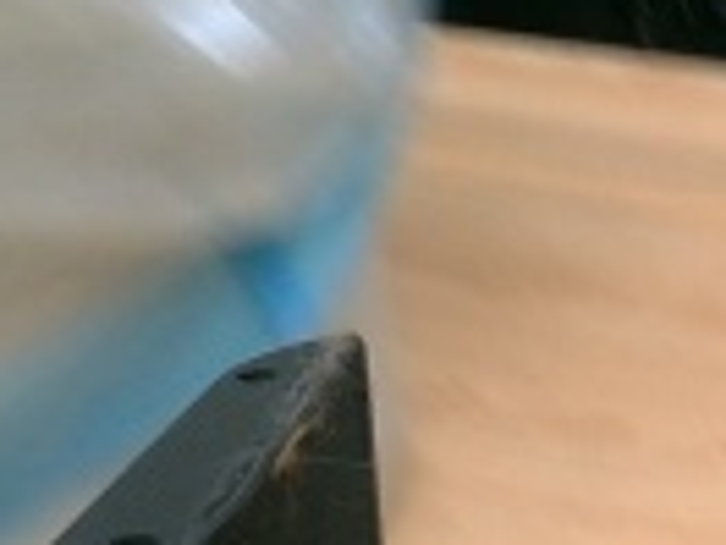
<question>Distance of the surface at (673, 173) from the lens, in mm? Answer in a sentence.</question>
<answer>The surface at (673, 173) is at a depth of 430 mm.</answer>
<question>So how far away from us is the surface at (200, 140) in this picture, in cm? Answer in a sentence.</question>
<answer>From the viewpoint of this photo, the surface at (200, 140) is 20.5 cm away.</answer>
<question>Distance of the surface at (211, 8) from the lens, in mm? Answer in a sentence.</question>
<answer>Along the camera's viewing axis, the surface at (211, 8) is 203 mm out.</answer>
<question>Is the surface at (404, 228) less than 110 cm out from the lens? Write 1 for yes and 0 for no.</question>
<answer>1</answer>
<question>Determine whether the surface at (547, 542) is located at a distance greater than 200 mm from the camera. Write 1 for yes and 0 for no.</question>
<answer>1</answer>
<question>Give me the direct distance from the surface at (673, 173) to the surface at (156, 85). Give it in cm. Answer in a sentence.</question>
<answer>The distance from the surface at (673, 173) to the surface at (156, 85) is 27.3 cm.</answer>
